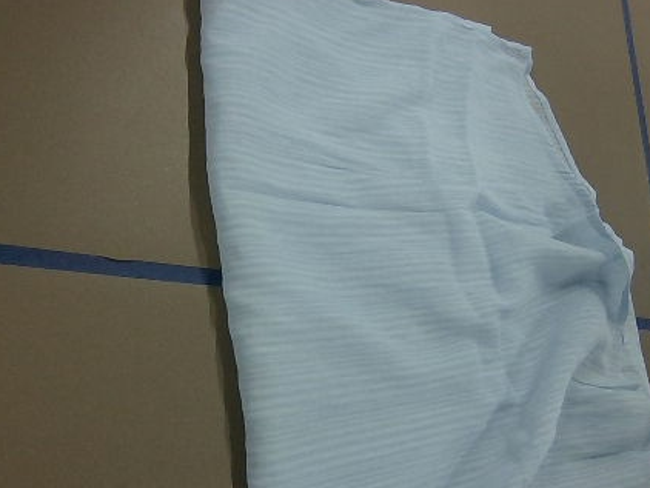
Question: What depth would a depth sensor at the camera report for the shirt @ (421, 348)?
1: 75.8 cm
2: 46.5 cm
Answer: 2: 46.5 cm

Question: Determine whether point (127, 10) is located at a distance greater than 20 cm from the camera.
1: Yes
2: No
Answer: 1: Yes

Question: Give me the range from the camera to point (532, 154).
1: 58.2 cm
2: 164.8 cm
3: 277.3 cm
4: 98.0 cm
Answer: 1: 58.2 cm

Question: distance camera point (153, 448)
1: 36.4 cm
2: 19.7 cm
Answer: 1: 36.4 cm

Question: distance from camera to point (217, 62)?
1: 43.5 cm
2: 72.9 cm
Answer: 1: 43.5 cm

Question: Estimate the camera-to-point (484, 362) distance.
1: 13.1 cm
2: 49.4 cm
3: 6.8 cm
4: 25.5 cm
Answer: 2: 49.4 cm

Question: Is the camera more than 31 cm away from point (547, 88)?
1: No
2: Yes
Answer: 2: Yes

